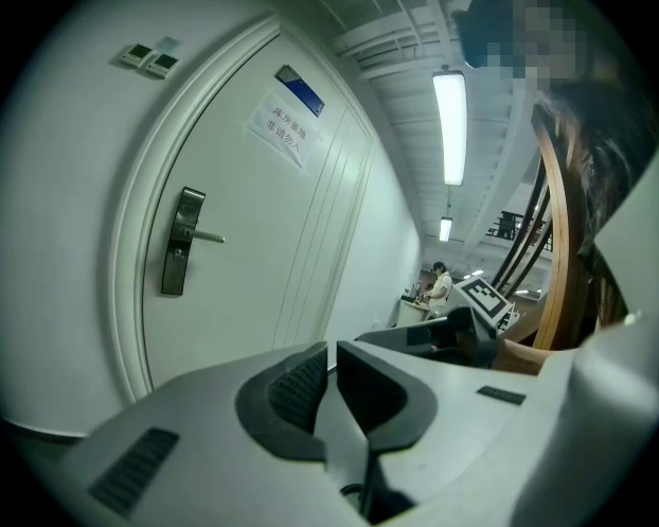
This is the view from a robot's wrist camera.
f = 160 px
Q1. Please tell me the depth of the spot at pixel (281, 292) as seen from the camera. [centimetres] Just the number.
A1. 73.5

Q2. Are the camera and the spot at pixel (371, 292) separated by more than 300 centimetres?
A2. no

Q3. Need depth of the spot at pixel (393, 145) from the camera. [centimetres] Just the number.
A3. 137.5

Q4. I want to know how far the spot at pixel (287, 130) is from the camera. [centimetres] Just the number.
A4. 54.9

